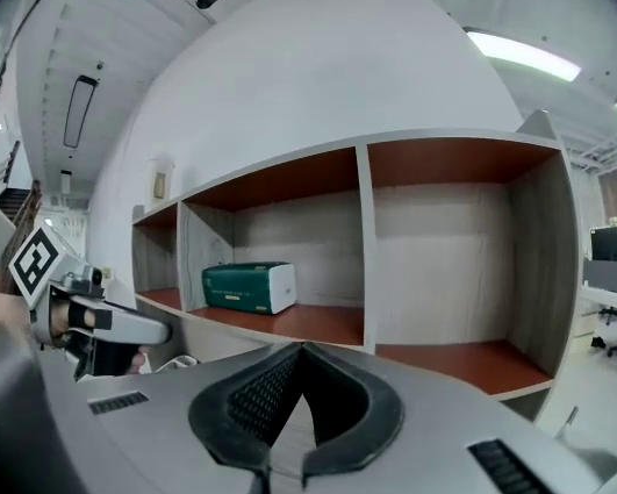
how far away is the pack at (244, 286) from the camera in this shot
Maybe 27 cm.
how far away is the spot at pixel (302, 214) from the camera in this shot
Maybe 33 cm.
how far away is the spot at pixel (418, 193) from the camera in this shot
Maybe 25 cm.
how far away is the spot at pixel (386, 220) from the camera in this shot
Maybe 27 cm.
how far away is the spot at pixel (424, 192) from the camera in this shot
Maybe 24 cm.
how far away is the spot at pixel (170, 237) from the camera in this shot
Maybe 49 cm.
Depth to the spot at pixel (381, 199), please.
The depth is 27 cm.
